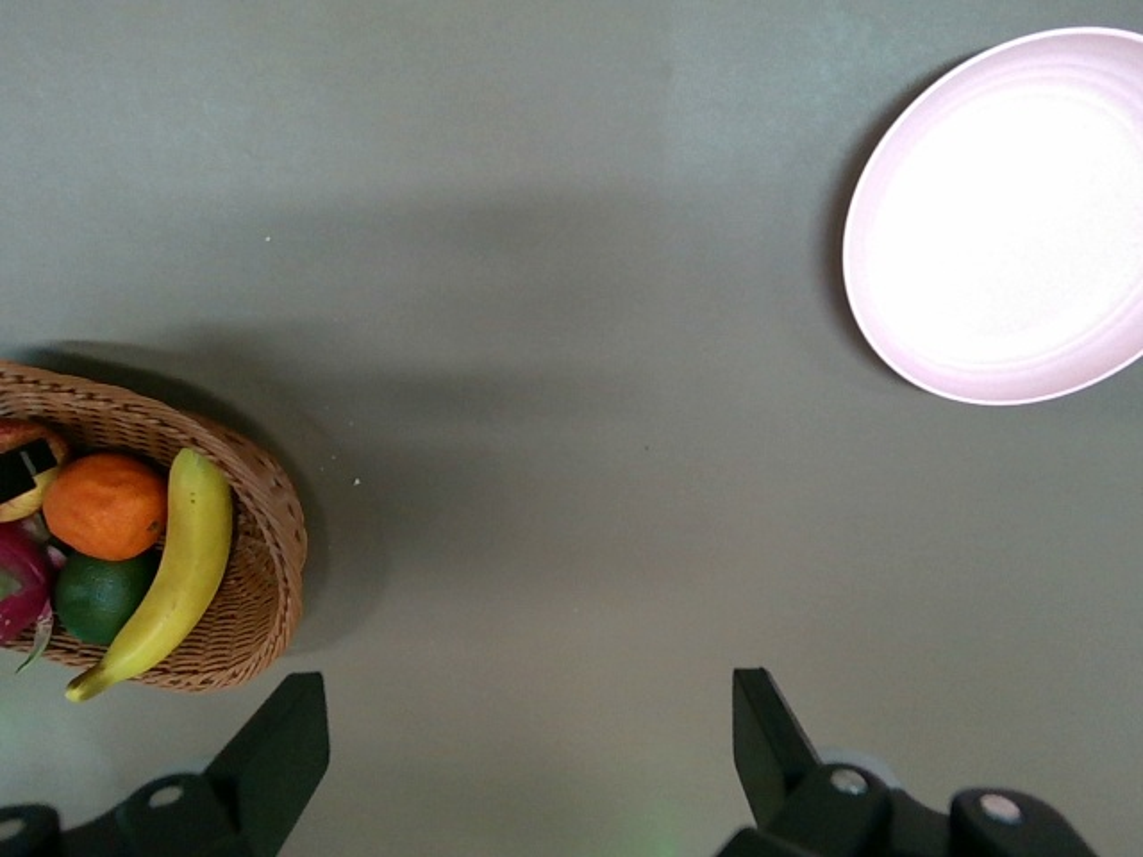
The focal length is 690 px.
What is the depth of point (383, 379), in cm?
47.9
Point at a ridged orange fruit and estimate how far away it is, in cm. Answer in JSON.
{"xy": [108, 506], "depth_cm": 45.8}
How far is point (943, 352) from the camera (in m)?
0.416
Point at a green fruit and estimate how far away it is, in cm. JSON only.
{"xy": [100, 597], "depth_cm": 49.1}
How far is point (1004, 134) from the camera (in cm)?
37.2
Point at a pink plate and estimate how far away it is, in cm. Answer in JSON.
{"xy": [1008, 215], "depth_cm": 38.6}
